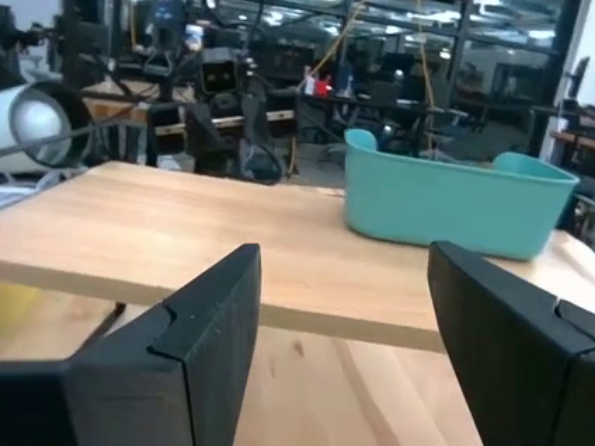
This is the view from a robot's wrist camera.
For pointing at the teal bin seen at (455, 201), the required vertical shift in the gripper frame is down.
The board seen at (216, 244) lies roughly 18 cm from the fingertips.
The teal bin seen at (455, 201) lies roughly 21 cm from the fingertips.
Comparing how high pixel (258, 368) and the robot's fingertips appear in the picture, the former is lower.
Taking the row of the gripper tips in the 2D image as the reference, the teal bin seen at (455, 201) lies above it.
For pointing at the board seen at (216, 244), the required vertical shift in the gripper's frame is down.
